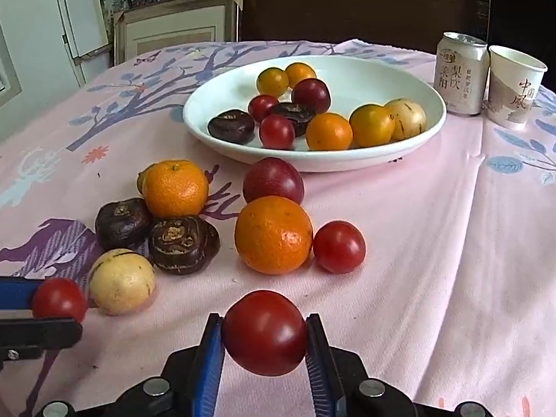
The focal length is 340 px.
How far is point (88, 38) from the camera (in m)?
1.183
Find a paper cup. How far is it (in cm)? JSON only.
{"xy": [515, 73], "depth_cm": 25.0}
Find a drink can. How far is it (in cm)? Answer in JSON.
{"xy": [463, 58], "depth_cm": 28.0}
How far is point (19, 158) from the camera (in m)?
0.362
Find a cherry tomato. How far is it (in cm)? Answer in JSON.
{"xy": [264, 329], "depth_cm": 10.7}
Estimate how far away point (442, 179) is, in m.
0.244
